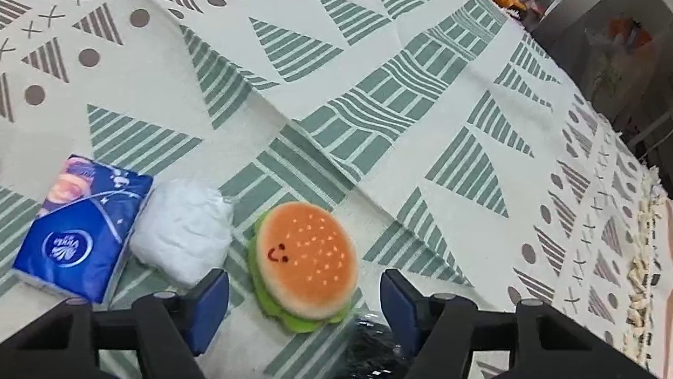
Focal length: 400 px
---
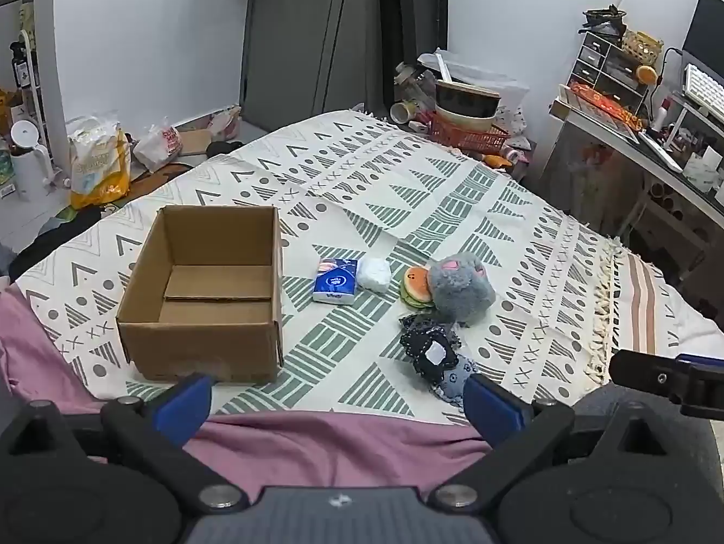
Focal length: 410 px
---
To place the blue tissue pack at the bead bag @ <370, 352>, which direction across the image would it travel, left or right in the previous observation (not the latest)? right
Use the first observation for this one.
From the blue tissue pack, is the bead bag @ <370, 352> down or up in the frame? down
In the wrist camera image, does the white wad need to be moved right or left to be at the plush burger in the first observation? right
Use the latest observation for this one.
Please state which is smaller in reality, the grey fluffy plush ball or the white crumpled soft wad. white crumpled soft wad
